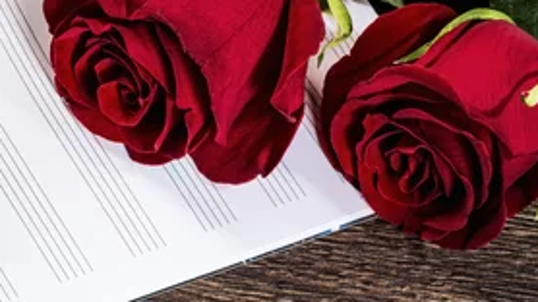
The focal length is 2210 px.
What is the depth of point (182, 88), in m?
0.49
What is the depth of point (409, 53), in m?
0.51
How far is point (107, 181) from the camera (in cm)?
53.2
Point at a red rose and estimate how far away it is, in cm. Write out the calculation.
Pixel: (188, 53)
Edge pixels: (45, 12), (302, 86)
Size in the image = √((302 − 45)² + (86 − 12)²) = 267 px
Physical size ≈ 6.0 cm
Distance from the camera = focal length × physical size / size in the image = 2210 × 6.0 / 267 = 49.7 cm
